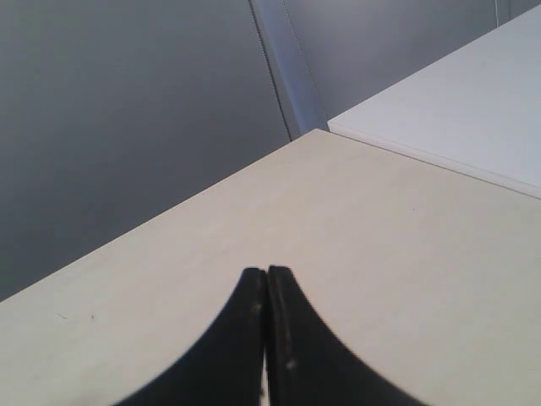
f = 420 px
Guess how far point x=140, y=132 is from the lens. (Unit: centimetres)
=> I'd say 89.6 cm.
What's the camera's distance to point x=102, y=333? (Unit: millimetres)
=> Its depth is about 470 mm.
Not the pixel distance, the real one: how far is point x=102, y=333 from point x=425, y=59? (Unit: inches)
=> It comes to 40.2 in.
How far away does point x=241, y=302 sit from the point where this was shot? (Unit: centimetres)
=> It's roughly 9.4 cm from the lens.
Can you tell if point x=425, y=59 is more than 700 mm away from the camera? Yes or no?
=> yes
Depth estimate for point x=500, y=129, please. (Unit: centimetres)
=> Somewhere near 54.0 cm.
